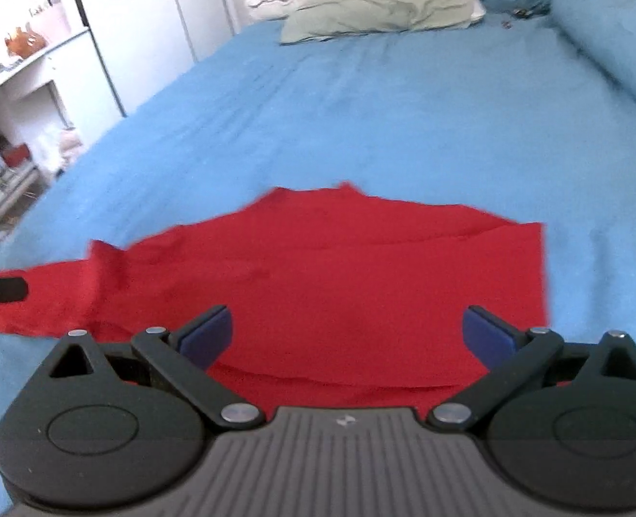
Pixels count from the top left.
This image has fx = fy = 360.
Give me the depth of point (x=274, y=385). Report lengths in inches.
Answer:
10.1 in
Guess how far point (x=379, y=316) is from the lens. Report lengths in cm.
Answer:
28.0 cm
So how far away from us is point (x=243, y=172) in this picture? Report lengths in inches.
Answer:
20.1 in
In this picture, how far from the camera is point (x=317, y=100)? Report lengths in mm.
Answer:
657 mm
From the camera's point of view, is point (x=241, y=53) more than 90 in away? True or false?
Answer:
False
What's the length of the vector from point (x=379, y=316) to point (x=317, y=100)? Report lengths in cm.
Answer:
52.1 cm
